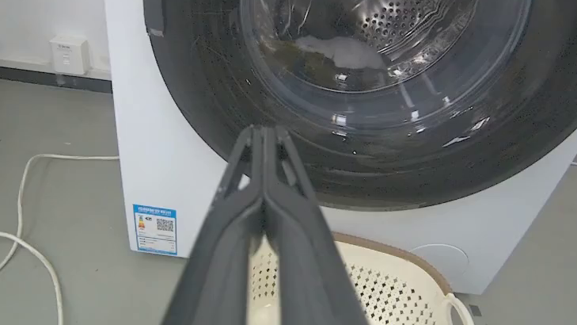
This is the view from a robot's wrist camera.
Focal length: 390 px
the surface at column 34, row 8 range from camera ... 38.1 in
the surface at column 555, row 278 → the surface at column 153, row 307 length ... 29.8 in
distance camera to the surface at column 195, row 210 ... 23.9 in
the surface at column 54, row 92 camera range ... 42.9 in
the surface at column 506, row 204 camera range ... 22.7 in
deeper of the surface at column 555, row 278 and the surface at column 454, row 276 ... The surface at column 555, row 278
